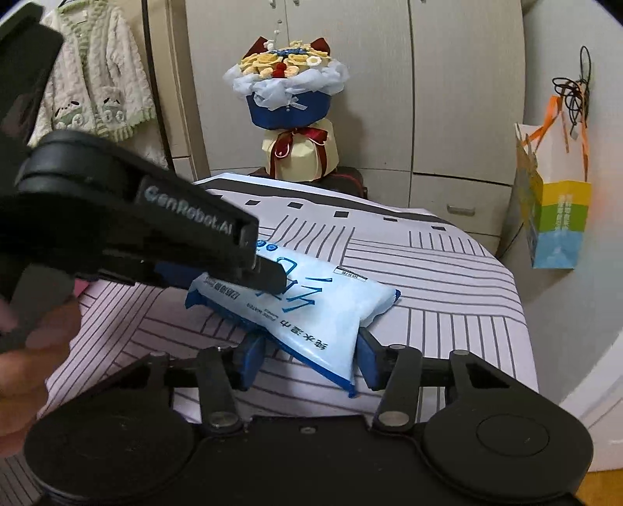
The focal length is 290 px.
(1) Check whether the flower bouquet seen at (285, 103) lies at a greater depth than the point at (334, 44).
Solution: no
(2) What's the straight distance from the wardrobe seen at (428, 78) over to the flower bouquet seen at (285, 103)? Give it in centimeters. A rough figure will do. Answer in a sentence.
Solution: The wardrobe seen at (428, 78) and the flower bouquet seen at (285, 103) are 43 centimeters apart.
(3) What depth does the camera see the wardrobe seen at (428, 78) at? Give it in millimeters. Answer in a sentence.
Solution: In this image, the depth of the wardrobe seen at (428, 78) is roughly 627 millimeters.
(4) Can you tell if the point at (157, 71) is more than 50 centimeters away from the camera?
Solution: yes
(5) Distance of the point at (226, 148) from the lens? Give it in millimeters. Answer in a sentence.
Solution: The estimated depth of the point at (226, 148) from the camera is 925 millimeters.
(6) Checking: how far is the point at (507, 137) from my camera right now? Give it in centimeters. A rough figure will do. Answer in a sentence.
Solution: Relative to the camera, the point at (507, 137) sits at a depth of 65 centimeters.
